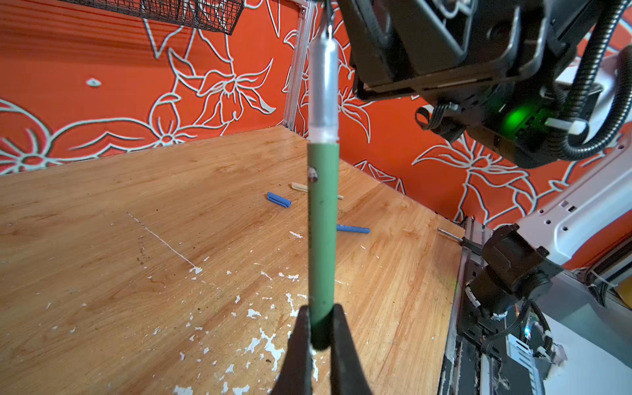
the blue cap at [279, 199] depth estimate - 50 cm.
point [411, 339] depth estimate - 33 cm.
the blue pen at [354, 229] depth estimate - 48 cm.
point [294, 130] depth estimate - 96 cm.
